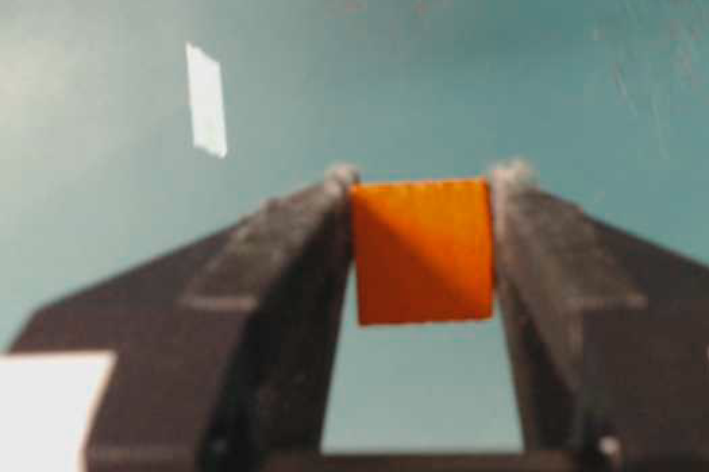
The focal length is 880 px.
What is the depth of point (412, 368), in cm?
31.0
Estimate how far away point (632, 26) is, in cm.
31.9
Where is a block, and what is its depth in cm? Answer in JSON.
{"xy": [422, 252], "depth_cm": 15.1}
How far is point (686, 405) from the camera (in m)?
0.075
